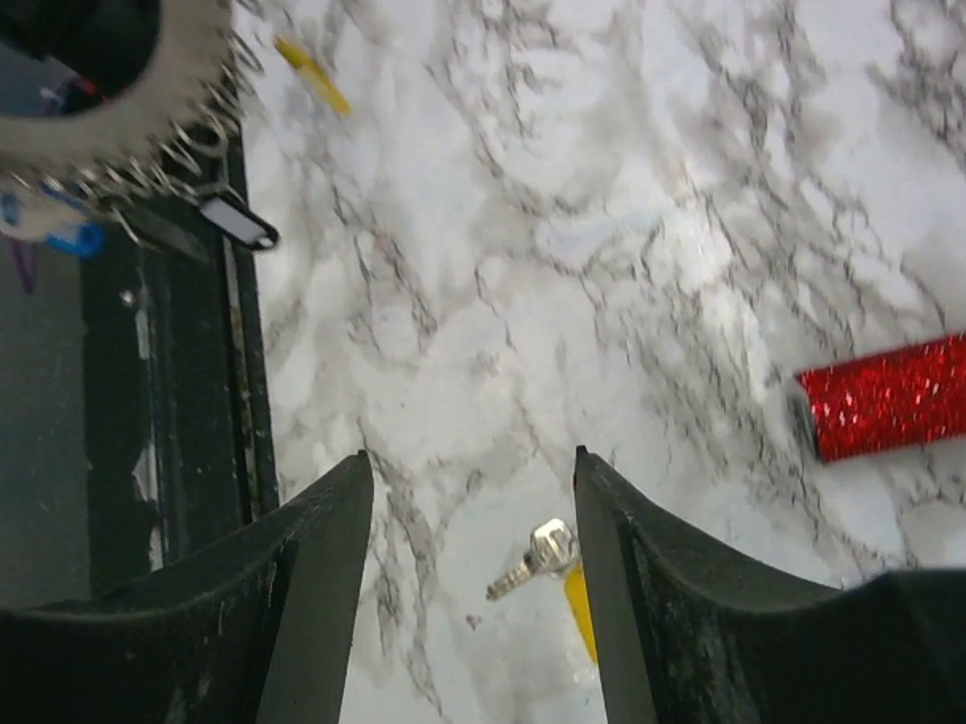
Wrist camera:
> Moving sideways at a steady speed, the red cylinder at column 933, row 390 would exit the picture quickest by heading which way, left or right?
Right.
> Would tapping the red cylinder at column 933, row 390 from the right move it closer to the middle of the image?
Yes.
